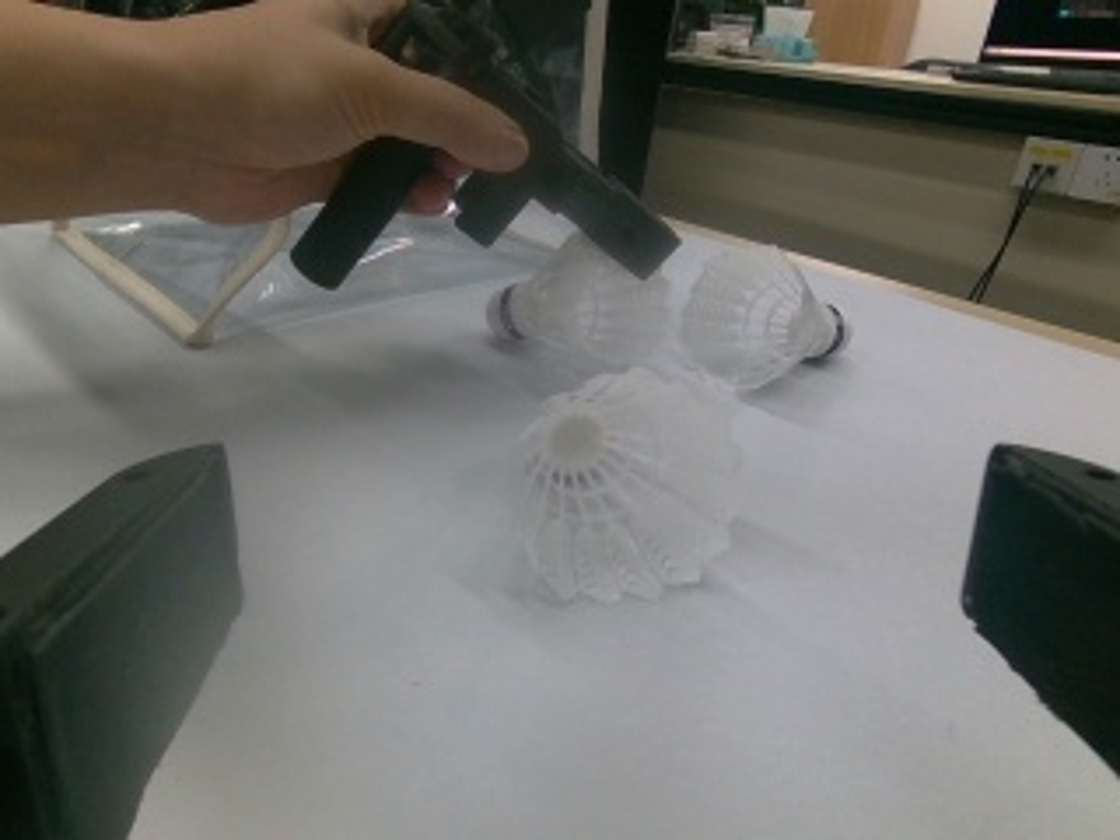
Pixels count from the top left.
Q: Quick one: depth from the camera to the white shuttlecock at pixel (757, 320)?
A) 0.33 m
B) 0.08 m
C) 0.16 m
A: A)
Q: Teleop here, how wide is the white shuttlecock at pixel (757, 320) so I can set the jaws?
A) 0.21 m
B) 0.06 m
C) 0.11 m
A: B)
